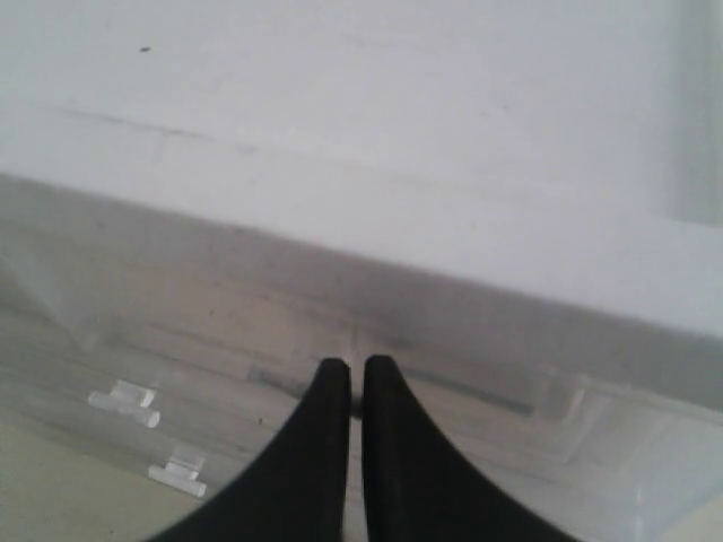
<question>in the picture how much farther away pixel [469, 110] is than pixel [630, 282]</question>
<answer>Pixel [469, 110] sits 0.033m further back.</answer>
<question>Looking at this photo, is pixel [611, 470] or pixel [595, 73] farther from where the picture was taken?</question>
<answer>That would be pixel [611, 470].</answer>
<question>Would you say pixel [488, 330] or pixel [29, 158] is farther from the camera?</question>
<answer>Probably pixel [29, 158].</answer>
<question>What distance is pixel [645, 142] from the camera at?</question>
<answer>I'd estimate 0.100m.</answer>
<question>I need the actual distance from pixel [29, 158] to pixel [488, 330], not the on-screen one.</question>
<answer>They're about 0.092m apart.</answer>
